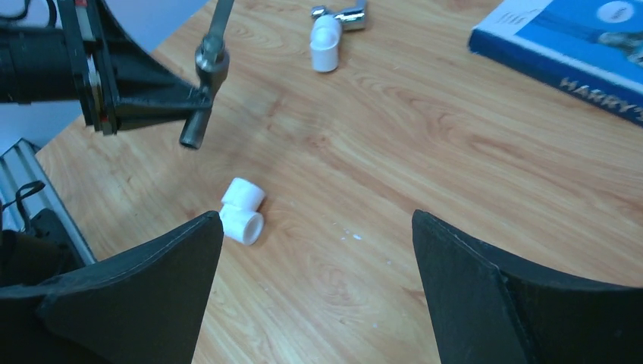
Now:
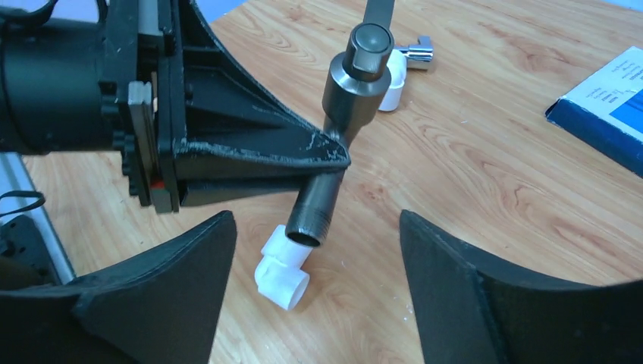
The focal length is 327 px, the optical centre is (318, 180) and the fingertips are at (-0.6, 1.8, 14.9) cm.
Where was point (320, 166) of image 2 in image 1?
[194, 107]
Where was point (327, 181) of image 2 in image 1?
[200, 114]
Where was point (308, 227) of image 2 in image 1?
[189, 138]
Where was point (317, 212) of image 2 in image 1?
[194, 131]
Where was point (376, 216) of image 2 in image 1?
[319, 161]
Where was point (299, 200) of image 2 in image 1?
[186, 126]
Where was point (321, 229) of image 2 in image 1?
[197, 139]
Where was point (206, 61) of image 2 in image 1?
[122, 48]
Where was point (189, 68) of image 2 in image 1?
[112, 53]
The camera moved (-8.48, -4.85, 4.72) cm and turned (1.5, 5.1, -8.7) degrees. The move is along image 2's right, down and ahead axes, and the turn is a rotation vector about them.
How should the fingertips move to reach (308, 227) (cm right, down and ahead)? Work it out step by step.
Same point in image 1: (189, 138)
Lens distortion: small
Without the rotation = (189, 138) rotated by (-1.5, -5.1, 8.7) degrees = (162, 123)
Parallax in x = 162 - 308 = -146 px
Pixels from centre = 162 - 318 = -156 px
Depth = (focal length * move right - pixels from centre * move ahead) / parallax = (327 * (-8.48) - (-156) * 4.72) / (-146) = (-2772.96 - (-736.32)) / (-146) = -2036.64 / (-146) = 13.9 cm
Right of the camera = (x - centre x) * depth / focal length = (308 - 318) * 13.9 / 327 = -0.4 cm
Down from the camera = (y - centre y) * depth / focal length = (227 - 180) * 13.9 / 327 = 2.0 cm
From the fingertips = (right, down, depth) - fingertips = (-0.4, 2.0, 13.9) - (-0.6, 1.8, 14.9) = (0.2, 0.2, -1.0) cm
Is that point where the fingertips would close? yes
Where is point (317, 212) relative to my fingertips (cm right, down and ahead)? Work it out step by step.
Same point in image 1: (194, 131)
Lens distortion: small
Without the rotation = (194, 131) rotated by (-1.5, -5.1, 8.7) degrees = (169, 117)
Parallax in x = 169 - 317 = -148 px
Pixels from centre = 169 - 318 = -149 px
Depth = (focal length * move right - pixels from centre * move ahead) / parallax = (327 * (-8.48) - (-149) * 4.72) / (-148) = (-2772.96 - (-703.28)) / (-148) = -2069.68 / (-148) = 14.0 cm
Right of the camera = (x - centre x) * depth / focal length = (317 - 318) * 14.0 / 327 = 0.0 cm
Down from the camera = (y - centre y) * depth / focal length = (212 - 180) * 14.0 / 327 = 1.4 cm
From the fingertips = (right, down, depth) - fingertips = (0.0, 1.4, 14.0) - (-0.6, 1.8, 14.9) = (0.6, -0.4, -0.9) cm
Is that point where the fingertips would close? yes
